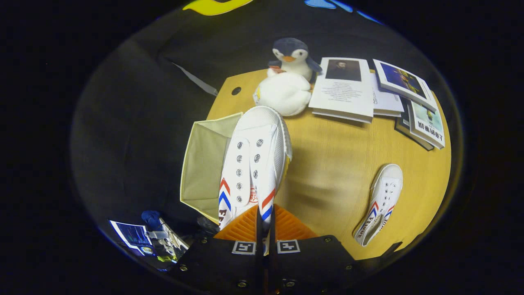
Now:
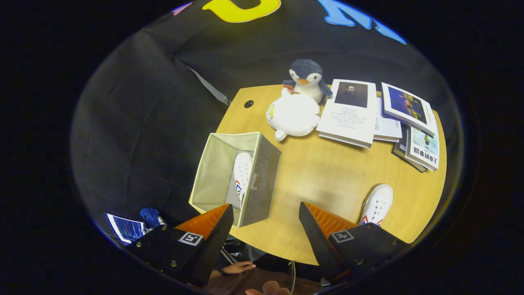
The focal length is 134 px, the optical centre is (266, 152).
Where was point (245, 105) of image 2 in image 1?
[233, 93]
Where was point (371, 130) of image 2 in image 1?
[370, 104]
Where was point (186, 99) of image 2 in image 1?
[173, 95]
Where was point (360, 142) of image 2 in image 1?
[360, 116]
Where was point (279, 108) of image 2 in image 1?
[266, 88]
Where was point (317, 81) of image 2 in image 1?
[303, 57]
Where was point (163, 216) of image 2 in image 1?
[164, 217]
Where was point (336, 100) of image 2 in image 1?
[327, 76]
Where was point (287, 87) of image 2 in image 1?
[273, 67]
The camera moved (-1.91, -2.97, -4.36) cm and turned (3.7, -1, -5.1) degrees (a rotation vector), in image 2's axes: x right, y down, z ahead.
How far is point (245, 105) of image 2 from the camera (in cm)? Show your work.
Match in image 1: (233, 93)
Lens distortion: too large to triangulate
Depth ~ 67.0 cm
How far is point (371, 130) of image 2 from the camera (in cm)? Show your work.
Match in image 1: (370, 104)
Lens distortion: too large to triangulate
Depth ~ 27.4 cm
